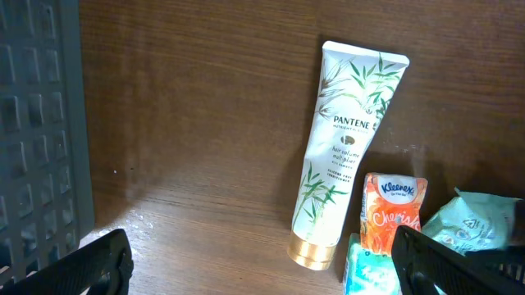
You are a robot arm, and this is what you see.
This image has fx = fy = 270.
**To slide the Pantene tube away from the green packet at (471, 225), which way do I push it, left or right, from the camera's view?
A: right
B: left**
B: left

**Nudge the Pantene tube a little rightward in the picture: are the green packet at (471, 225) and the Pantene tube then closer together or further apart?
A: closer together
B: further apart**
A: closer together

